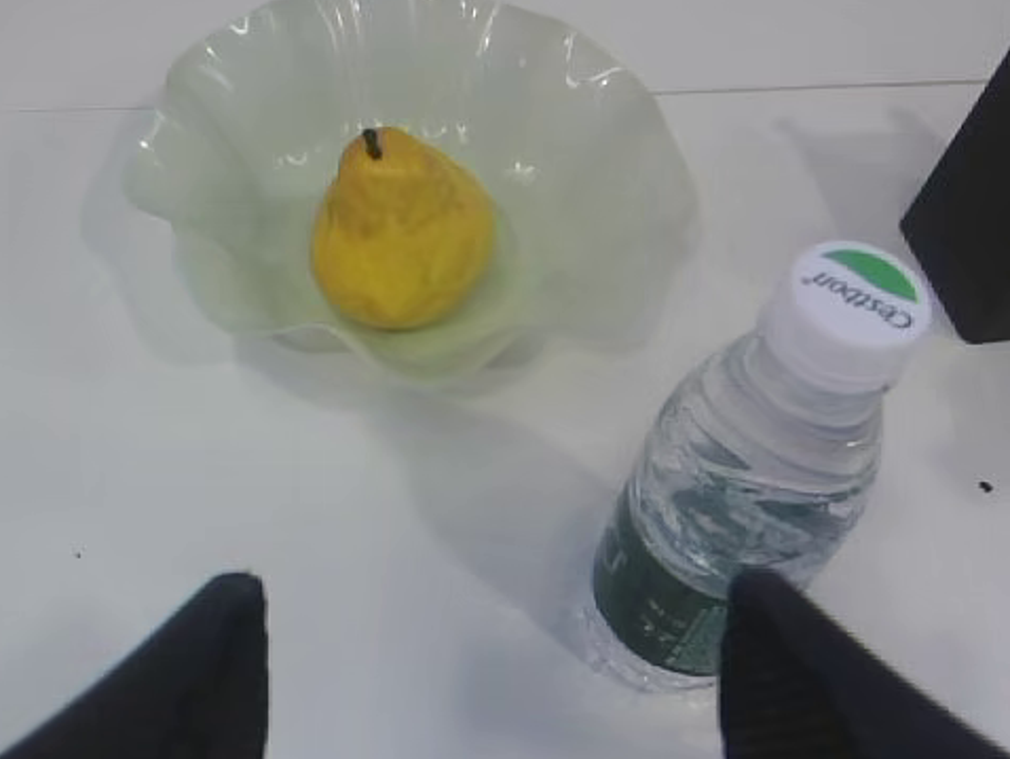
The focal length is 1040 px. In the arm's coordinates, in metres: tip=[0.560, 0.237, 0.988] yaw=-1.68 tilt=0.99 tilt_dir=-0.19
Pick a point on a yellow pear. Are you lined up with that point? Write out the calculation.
Yellow pear: at (402, 229)
Going straight down, the gripper lands: below the image
Offset right in the image ~ -0.010 m
Offset up in the image ~ 0.218 m
Image right, in the arm's axes = (cos(yaw), sin(yaw)) = (cos(-1.68), sin(-1.68)) = (-0.109, -0.994)
Image up, in the arm's axes = (-sin(yaw), cos(yaw)) = (0.994, -0.109)
Move = offset right * image right + offset up * image up = -0.010 * (-0.109, -0.994) + 0.218 * (0.994, -0.109) = (0.218, -0.014) m
New position = tip + move = (0.560, 0.237) + (0.218, -0.014) = (0.778, 0.223) m
Length of the move = sqrt(0.218**2 + (-0.014)**2) = 0.218 m
Lined up (within 0.02 m)? 0.218 >= 0.02, so no
